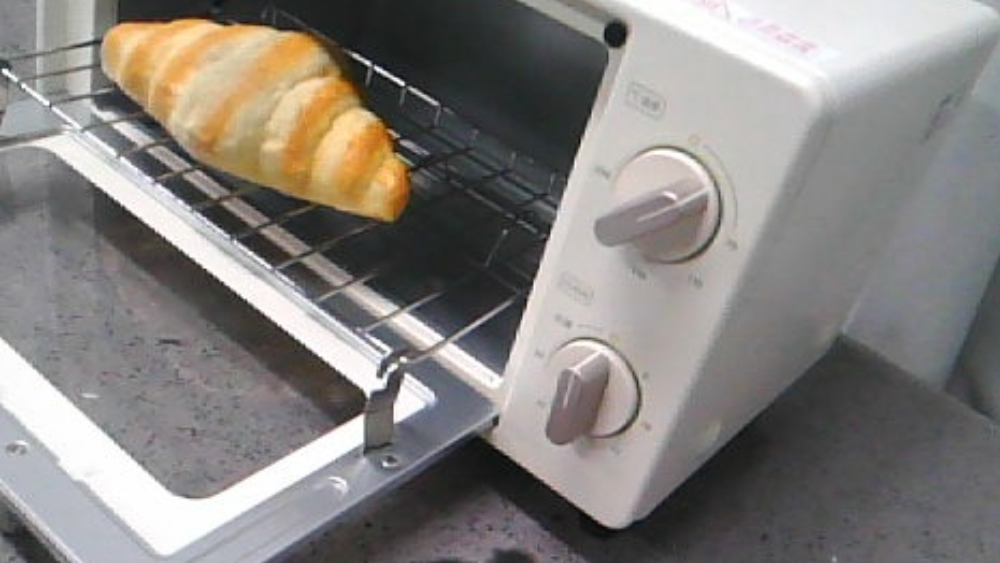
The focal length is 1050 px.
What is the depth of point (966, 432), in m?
0.562
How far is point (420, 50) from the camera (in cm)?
61.7
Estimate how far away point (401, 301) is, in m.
0.461
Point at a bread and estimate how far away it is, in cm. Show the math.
Position in the image: (259, 104)
Edge pixels: (237, 174), (285, 30)
Size in the image = sqrt((285 - 237)^2 + (174 - 30)^2) = 152 px
Real size ≈ 6.4 cm
Depth = focal length * real size / size in the image = 1050 * 6.4 / 152 = 44.2 cm
